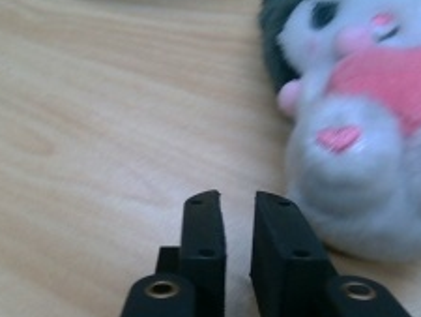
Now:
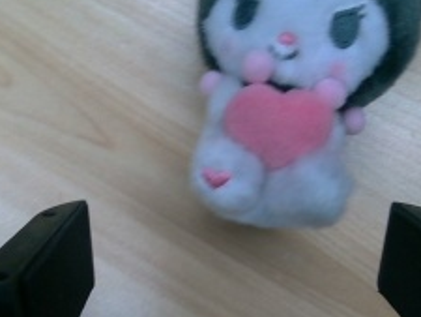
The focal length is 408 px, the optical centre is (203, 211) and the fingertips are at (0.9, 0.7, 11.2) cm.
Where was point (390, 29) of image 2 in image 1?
out of view
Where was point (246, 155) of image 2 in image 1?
[375, 107]
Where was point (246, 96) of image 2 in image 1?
[354, 56]
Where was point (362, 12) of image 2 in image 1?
out of view
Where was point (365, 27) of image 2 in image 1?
out of view
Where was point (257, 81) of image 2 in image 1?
[361, 47]
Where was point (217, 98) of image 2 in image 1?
[310, 89]
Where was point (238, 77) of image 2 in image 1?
[333, 56]
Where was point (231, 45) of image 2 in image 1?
[315, 43]
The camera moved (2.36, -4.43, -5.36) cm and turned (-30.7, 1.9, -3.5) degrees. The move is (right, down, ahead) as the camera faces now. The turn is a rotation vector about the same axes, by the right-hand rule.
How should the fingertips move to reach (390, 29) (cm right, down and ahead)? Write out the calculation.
In image 1: out of view, so can't triangulate
Depth by eye ≈ 12.2 cm
Right of the camera = (x - centre x) × depth / focal length = (390 - 203) × 12.2 / 408 = 5.6 cm
Down from the camera = (y - centre y) × depth / focal length = (29 - 211) × 12.2 / 408 = -5.4 cm
Offset = (right, down, depth) - fingertips = (5.6, -5.4, 12.2) - (0.9, 0.7, 11.2) = (4.7, -6.1, 1.0) cm
Between the fingers? no
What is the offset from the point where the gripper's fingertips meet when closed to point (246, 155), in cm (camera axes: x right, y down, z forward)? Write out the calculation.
In image 1: (375, 107)
Lens distortion: small
With the camera's turn undone = (375, 107) rotated by (30.7, -1.9, 3.5) degrees = (433, -175)
Shift in y = -175 - 155 = -330 px
Pixels from centre = -175 - 211 = -386 px
Depth = (focal length × move down - pixels from centre × move ahead) / shift = (408 × (-4.43) - (-386) × (-5.36)) / (-330) = (-1807.44 - 2068.96) / (-330) = -3876.4 / (-330) = 11.7 cm
Right of the camera = (x - centre x) × depth / focal length = (246 - 203) × 11.7 / 408 = 1.2 cm
Down from the camera = (y - centre y) × depth / focal length = (155 - 211) × 11.7 / 408 = -1.6 cm
Offset = (right, down, depth) - fingertips = (1.2, -1.6, 11.7) - (0.9, 0.7, 11.2) = (0.3, -2.3, 0.5) cm
Between the fingers? no
